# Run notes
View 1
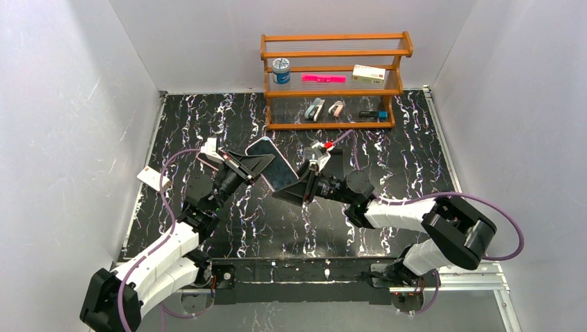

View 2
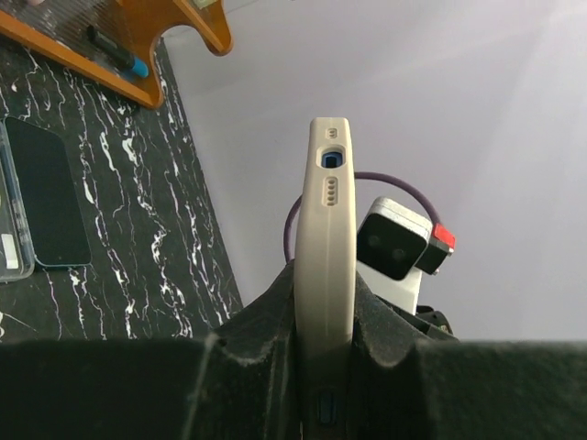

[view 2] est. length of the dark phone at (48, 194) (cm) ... 14.7
